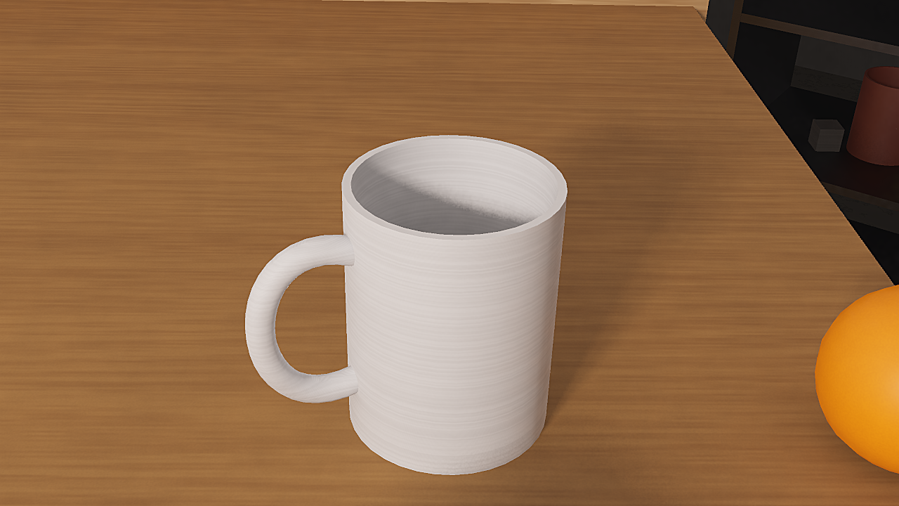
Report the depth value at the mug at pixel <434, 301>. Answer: 0.32 m.
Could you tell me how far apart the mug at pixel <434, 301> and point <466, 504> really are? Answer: 0.08 m.
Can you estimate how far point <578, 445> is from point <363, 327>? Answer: 0.09 m.
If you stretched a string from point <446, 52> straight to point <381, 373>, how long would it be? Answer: 0.42 m.
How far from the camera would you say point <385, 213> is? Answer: 0.38 m.
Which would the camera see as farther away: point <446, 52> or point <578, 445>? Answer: Point <446, 52>.
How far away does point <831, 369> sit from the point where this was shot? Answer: 0.36 m.
